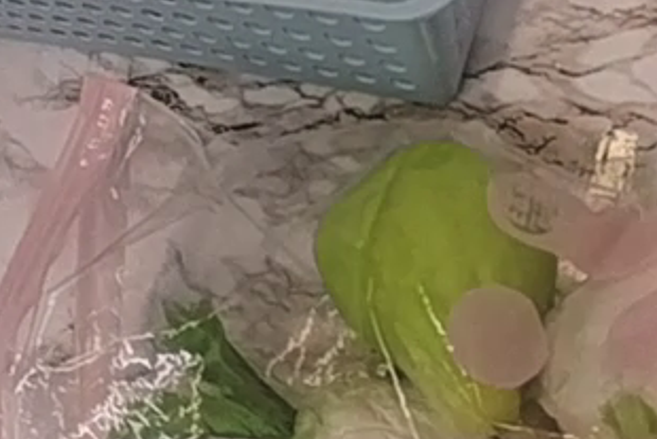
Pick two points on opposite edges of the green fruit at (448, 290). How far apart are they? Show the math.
Actual size ~ 4.4 cm
Endpoints: (379, 350), (510, 238)
Apparent size = sqrt((510 - 379)**2 + (350 - 238)**2) = 172 px
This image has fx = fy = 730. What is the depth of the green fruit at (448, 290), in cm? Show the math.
Depth = focal length * actual size / apparent size = 730 * 4.4 / 172 = 18.7 cm
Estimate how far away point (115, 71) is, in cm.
31.1
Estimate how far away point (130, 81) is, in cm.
30.8
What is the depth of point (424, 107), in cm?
27.5
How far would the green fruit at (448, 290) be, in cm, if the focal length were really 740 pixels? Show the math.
Depth = focal length * actual size / apparent size = 740 * 4.4 / 172 = 18.9 cm
